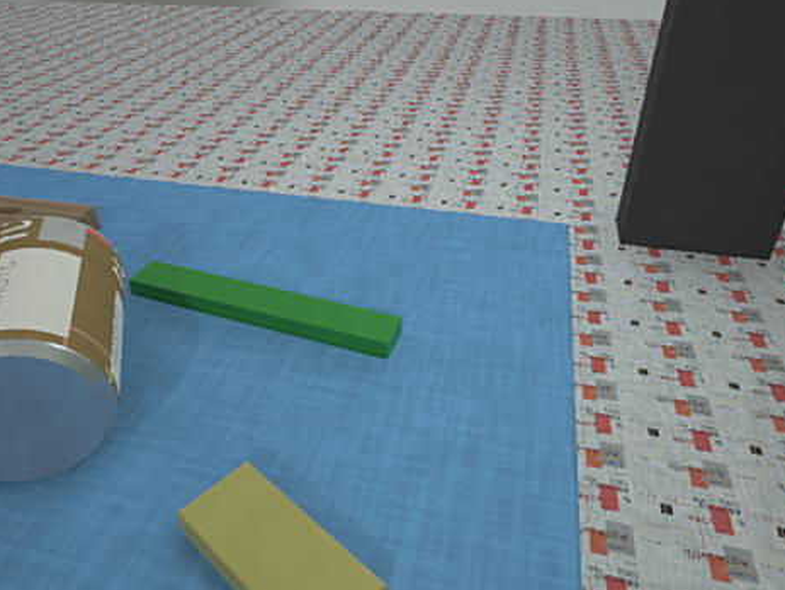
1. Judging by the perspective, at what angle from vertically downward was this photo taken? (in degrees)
55°
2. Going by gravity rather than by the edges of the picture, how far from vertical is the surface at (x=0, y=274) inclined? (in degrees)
83°
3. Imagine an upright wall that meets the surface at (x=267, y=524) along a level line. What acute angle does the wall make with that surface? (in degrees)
90°
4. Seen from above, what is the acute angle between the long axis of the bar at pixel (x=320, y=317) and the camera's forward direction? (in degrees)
71°
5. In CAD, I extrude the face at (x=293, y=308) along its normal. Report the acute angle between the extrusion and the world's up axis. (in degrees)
0°
